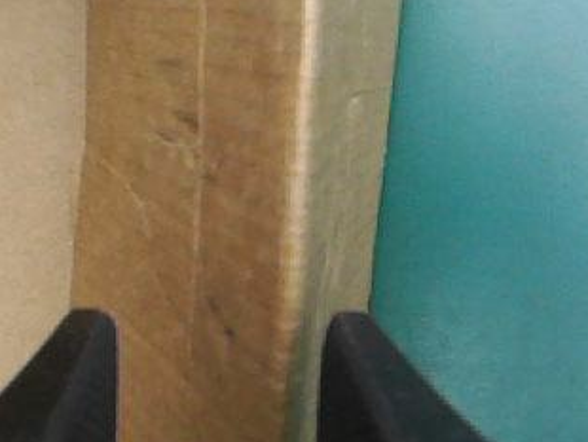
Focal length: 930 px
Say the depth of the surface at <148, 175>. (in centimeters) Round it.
17 cm

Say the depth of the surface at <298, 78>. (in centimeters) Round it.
13 cm

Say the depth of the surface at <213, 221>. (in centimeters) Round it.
15 cm

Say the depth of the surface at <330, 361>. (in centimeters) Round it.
11 cm

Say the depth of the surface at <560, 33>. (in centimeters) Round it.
22 cm

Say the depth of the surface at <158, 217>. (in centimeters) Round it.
17 cm

